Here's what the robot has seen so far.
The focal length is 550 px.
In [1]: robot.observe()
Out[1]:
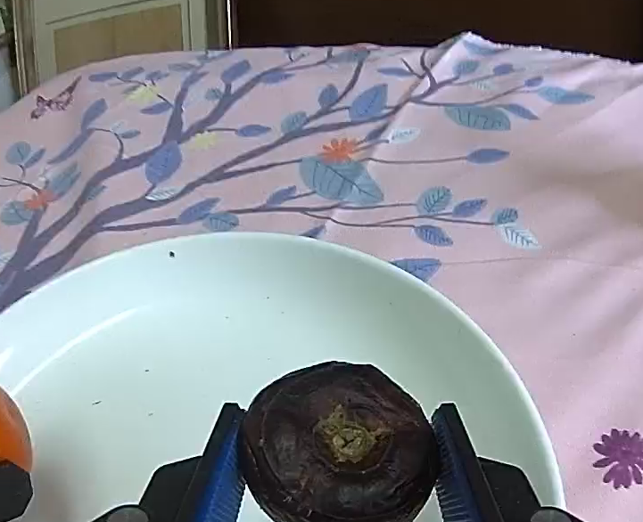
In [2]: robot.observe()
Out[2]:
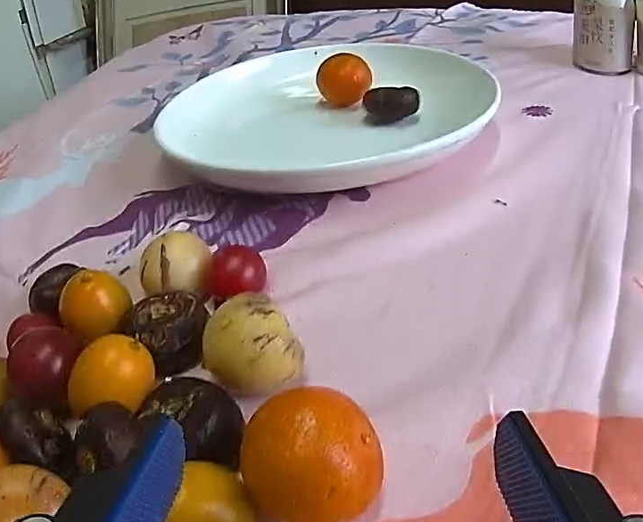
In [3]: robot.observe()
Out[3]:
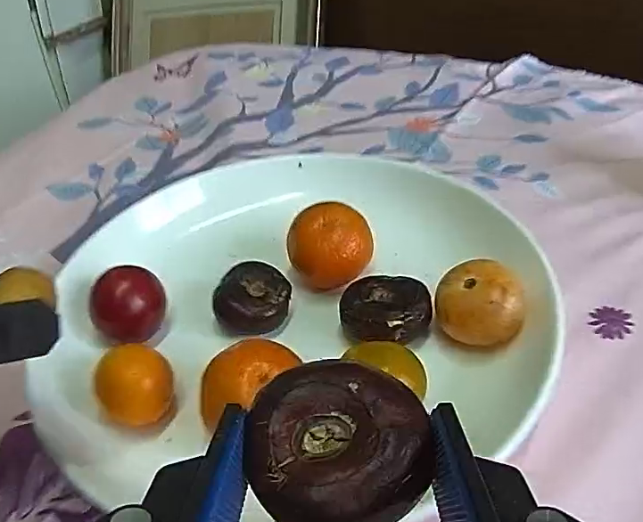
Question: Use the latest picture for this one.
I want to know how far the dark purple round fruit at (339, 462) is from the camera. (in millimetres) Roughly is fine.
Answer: The dark purple round fruit at (339, 462) is at a depth of 104 millimeters.

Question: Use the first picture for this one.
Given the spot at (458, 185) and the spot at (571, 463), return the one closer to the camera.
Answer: Of the spot at (458, 185) and the spot at (571, 463), nearest the camera position is the spot at (571, 463).

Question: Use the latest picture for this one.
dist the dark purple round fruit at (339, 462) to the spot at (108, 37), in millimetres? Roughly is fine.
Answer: As the crow flies, the dark purple round fruit at (339, 462) to the spot at (108, 37) is 1653 millimeters.

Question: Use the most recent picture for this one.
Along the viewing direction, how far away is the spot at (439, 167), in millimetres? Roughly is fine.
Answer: The distance between the lens and the spot at (439, 167) is 398 millimeters.

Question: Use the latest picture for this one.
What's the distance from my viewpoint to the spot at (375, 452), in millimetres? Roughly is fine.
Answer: Seen from the camera, the spot at (375, 452) lies at a depth of 105 millimeters.

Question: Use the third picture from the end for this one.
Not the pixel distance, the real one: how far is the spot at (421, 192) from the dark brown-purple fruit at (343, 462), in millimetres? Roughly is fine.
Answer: From the spot at (421, 192) to the dark brown-purple fruit at (343, 462) it is 230 millimeters.

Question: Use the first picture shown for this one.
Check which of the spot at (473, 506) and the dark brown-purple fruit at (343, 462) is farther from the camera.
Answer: As for the spot at (473, 506) and the dark brown-purple fruit at (343, 462), the farther away is the dark brown-purple fruit at (343, 462).

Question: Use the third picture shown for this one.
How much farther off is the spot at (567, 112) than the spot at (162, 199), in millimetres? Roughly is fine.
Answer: Relative to the camera, the spot at (567, 112) is deeper than the spot at (162, 199) by 118 millimeters.

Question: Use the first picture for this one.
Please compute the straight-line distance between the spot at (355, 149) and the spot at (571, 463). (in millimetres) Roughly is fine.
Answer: Going straight from the spot at (355, 149) to the spot at (571, 463) covers 237 millimeters.

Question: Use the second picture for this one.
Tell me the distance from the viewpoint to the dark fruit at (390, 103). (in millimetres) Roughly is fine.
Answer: The dark fruit at (390, 103) sits 386 millimeters from the camera.

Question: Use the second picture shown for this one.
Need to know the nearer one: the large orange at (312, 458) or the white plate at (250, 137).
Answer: Of the large orange at (312, 458) and the white plate at (250, 137), nearest the camera position is the large orange.

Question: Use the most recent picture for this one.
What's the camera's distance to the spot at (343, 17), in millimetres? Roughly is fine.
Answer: The photo places the spot at (343, 17) at a depth of 1158 millimeters.

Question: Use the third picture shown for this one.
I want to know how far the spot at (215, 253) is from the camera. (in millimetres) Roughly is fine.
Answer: The spot at (215, 253) lies at roughly 324 millimeters from the camera.

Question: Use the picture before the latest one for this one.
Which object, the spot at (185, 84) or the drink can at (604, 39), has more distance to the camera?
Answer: Seen from the camera, of the spot at (185, 84) and the drink can at (604, 39) the further one is the spot at (185, 84).

